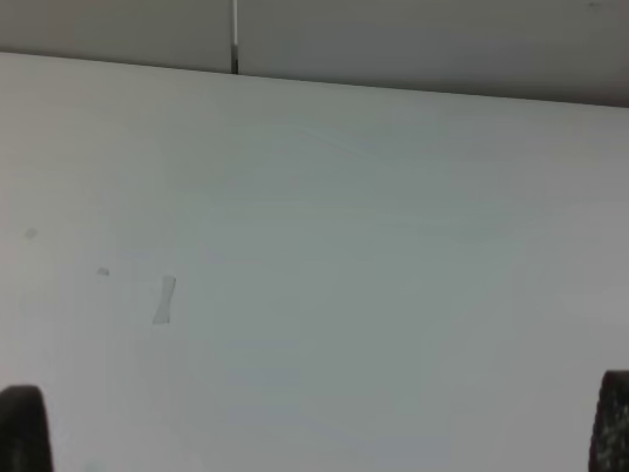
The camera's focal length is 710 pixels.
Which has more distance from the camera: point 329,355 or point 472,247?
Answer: point 472,247
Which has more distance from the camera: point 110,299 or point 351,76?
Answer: point 351,76
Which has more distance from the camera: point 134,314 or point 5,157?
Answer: point 5,157
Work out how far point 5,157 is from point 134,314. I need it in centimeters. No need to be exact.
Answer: 20
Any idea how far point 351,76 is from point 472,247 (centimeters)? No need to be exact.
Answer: 24
